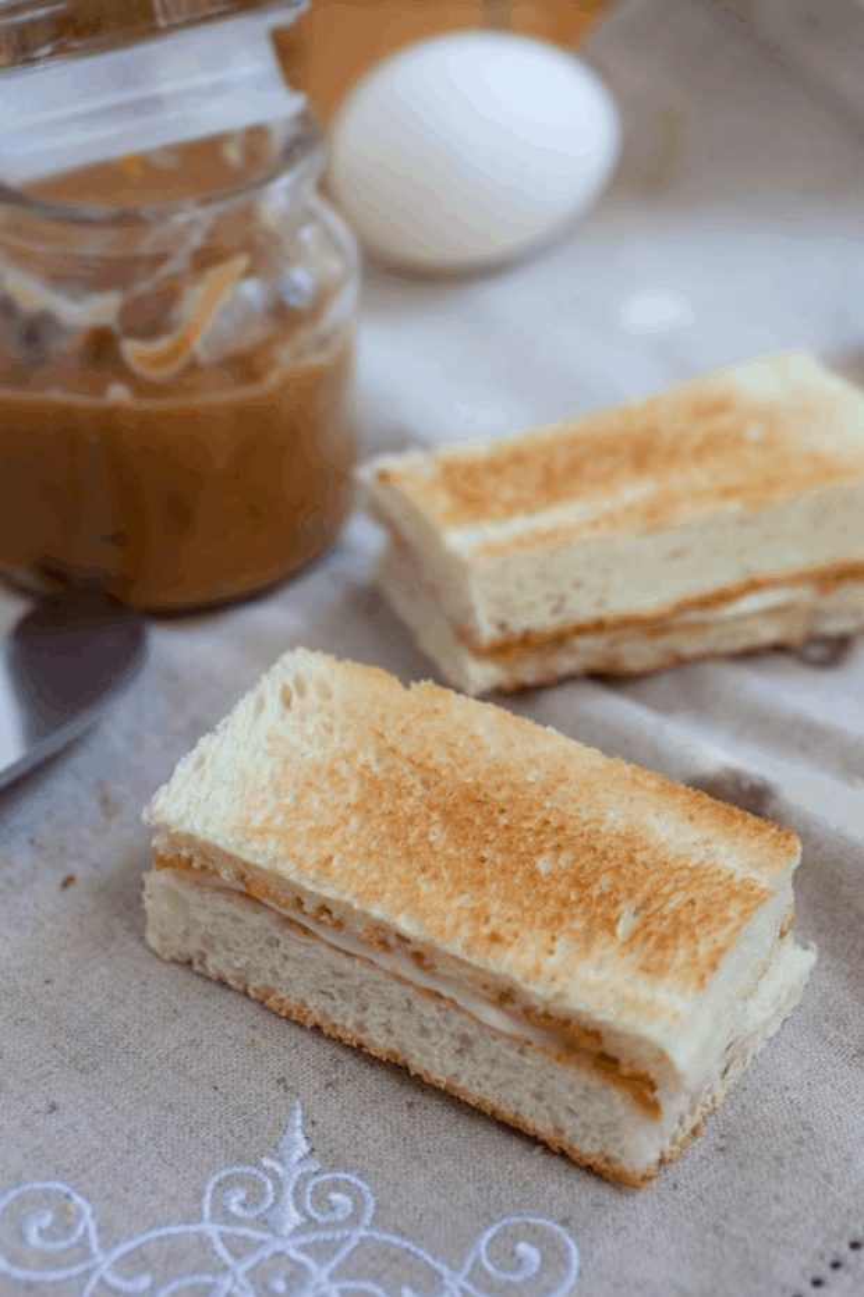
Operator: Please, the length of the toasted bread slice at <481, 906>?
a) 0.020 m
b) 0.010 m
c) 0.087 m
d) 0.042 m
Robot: c
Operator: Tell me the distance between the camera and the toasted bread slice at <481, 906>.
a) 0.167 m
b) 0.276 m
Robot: b
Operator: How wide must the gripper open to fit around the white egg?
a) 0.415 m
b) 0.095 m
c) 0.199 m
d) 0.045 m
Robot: d
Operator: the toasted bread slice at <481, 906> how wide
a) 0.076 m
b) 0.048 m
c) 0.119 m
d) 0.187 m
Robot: b
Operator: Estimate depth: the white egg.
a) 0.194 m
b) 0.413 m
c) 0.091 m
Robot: b
